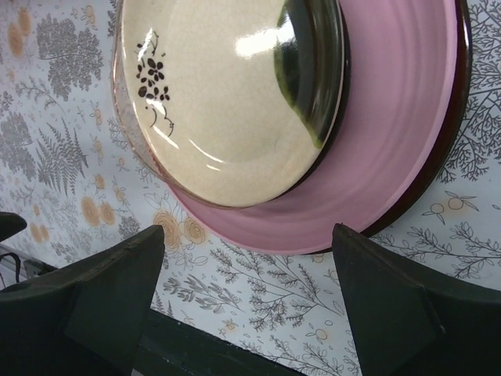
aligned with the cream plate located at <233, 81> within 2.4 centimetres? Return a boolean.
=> false
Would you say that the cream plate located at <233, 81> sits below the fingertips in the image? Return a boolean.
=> false
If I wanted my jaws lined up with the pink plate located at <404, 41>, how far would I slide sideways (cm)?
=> right 7.5 centimetres
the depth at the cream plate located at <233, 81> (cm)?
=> 16.9 centimetres
